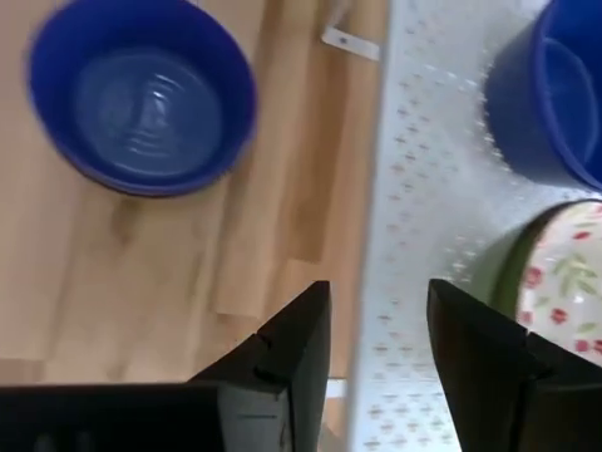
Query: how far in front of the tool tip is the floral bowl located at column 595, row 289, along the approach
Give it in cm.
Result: 9.9 centimeters
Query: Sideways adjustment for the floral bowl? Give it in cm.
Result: right: 12.6 centimeters
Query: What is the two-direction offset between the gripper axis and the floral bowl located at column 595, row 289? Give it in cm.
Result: right: 12.6 centimeters; down: 5.4 centimeters
